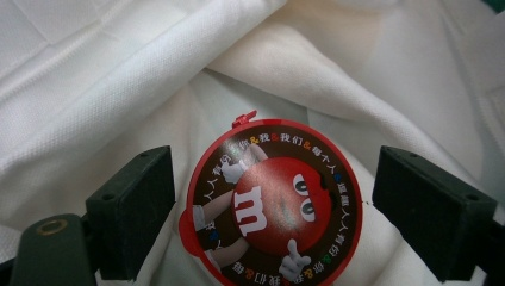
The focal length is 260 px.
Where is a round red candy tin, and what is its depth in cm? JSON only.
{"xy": [270, 221], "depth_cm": 8.7}
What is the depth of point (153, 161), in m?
0.082
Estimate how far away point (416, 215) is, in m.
0.075
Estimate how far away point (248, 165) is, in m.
0.092
